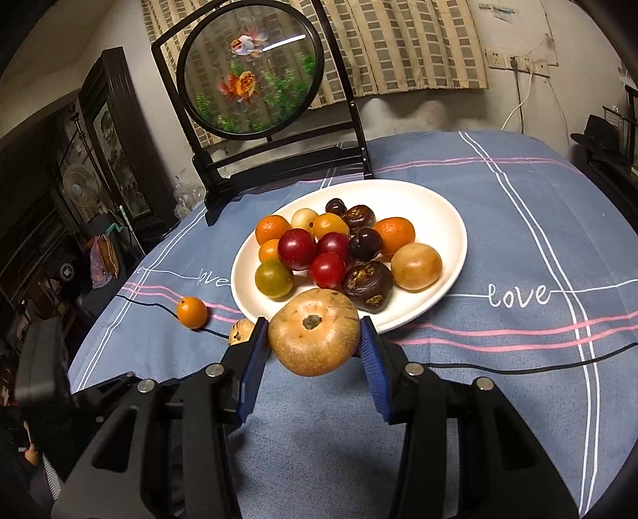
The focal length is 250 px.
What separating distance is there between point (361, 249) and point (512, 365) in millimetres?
162

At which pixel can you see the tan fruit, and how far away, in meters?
(313, 331), 0.114 meters

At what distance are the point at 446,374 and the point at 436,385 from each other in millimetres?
101

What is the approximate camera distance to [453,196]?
289 mm

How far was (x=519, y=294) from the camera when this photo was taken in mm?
160

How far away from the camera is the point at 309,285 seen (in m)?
0.25

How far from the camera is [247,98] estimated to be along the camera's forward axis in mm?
377

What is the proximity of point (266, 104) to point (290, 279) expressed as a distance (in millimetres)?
349

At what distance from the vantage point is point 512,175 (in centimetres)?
27.2

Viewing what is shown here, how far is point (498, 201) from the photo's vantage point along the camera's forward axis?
249 mm

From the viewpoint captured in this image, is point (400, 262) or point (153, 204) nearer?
point (400, 262)

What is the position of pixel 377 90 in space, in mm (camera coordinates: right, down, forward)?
(243, -667, 775)

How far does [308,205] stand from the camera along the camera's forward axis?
1.150 ft

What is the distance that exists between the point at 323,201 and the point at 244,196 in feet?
0.83

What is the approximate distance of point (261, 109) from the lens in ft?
1.29

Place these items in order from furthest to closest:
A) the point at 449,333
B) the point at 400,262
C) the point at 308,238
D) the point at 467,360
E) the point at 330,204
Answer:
1. the point at 330,204
2. the point at 308,238
3. the point at 400,262
4. the point at 449,333
5. the point at 467,360

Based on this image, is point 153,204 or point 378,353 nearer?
point 378,353

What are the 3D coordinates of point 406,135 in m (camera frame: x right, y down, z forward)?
(0.221, -0.304, 0.514)
